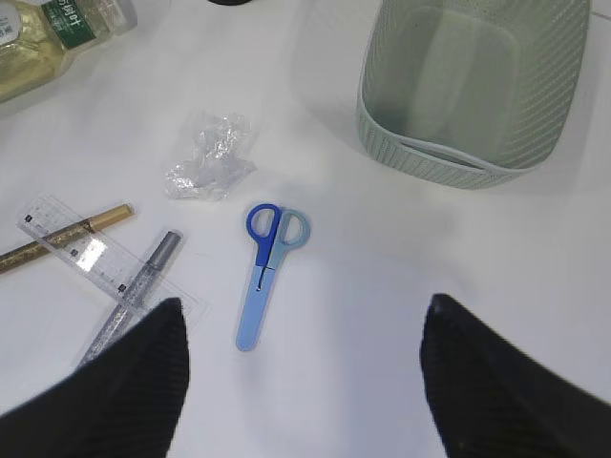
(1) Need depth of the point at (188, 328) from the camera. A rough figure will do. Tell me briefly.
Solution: Close to 389 mm.
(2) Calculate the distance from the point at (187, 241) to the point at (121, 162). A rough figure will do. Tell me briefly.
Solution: Estimated: 97 mm.
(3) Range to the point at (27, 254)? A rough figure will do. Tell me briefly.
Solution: Looks like 390 mm.
